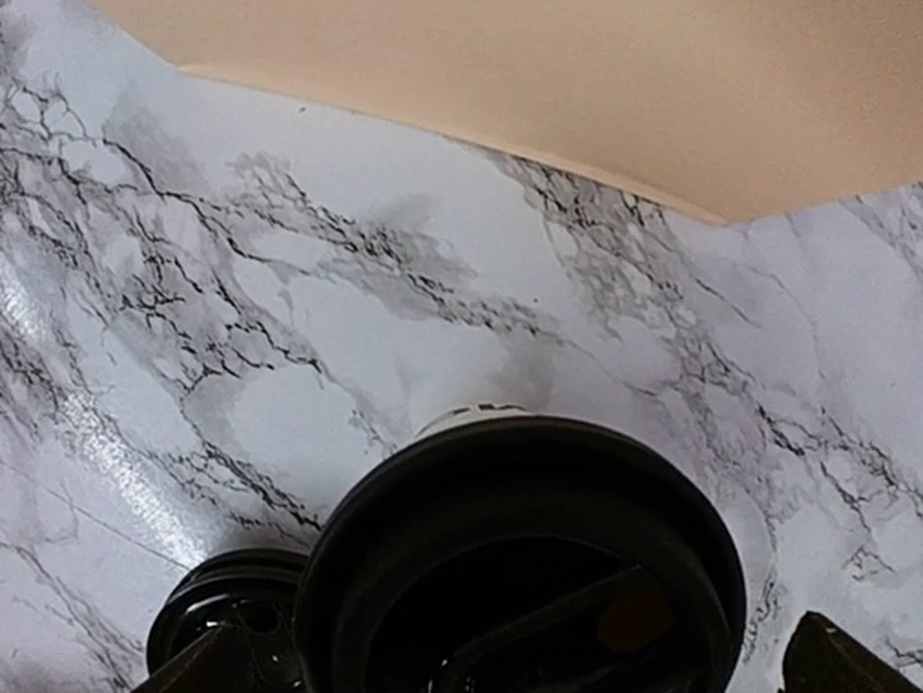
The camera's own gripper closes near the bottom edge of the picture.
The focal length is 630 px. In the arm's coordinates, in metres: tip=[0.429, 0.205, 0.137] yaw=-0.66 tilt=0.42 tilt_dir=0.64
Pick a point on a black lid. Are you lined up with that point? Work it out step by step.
Black lid: at (522, 599)
Spot straight below the gripper: (516, 646)
Error right in the image: about 0.001 m
Error up in the image: about 0.008 m
Image right, in the arm's axes = (cos(yaw), sin(yaw)) = (cos(-0.66), sin(-0.66)) = (0.790, -0.613)
Image up, in the arm's axes = (-sin(yaw), cos(yaw)) = (0.613, 0.790)
Move = error right * image right + error up * image up = 0.001 * (0.790, -0.613) + 0.008 * (0.613, 0.790) = (0.006, 0.006) m
New position = tip + move = (0.429, 0.205) + (0.006, 0.006) = (0.435, 0.211) m
Length of the move = sqrt(0.006^2 + 0.006^2) = 0.008 m
Lined up (within 0.02 m)? 0.008 < 0.02, so yes
